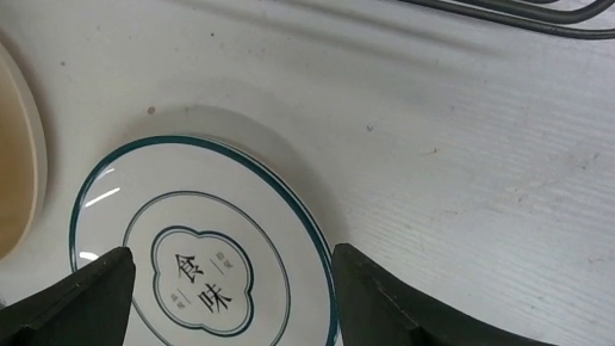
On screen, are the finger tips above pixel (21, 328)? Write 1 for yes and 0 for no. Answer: 1
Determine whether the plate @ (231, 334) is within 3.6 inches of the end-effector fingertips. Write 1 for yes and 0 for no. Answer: 0
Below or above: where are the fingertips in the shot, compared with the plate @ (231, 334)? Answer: above
